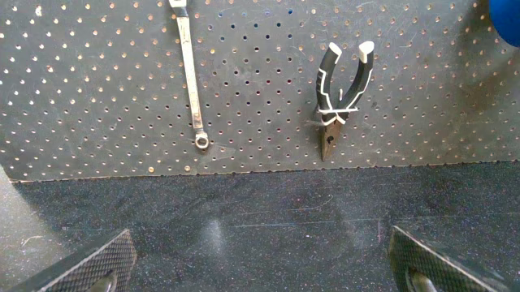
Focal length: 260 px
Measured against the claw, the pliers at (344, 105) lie right.
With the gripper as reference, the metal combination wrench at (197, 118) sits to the left.
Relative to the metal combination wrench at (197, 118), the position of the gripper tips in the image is lower.
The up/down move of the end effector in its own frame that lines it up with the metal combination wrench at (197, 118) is 5 centimetres down.
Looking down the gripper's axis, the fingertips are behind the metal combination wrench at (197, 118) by 24 centimetres.
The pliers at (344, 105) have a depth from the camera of 30 centimetres.
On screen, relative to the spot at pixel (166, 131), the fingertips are lower.
